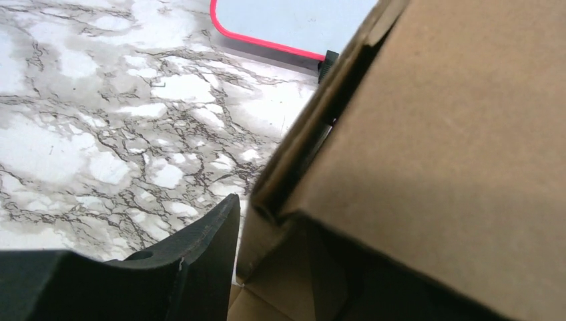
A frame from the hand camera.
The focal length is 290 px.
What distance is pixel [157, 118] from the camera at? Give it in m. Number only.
0.255

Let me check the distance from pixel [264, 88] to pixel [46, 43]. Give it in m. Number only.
0.217

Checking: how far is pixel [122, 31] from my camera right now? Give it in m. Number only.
0.308

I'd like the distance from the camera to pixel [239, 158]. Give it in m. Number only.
0.247

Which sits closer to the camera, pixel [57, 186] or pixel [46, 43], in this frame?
pixel [57, 186]

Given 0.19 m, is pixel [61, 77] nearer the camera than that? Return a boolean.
False

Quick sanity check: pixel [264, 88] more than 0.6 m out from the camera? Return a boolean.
False

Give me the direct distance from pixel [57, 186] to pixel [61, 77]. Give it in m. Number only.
0.115

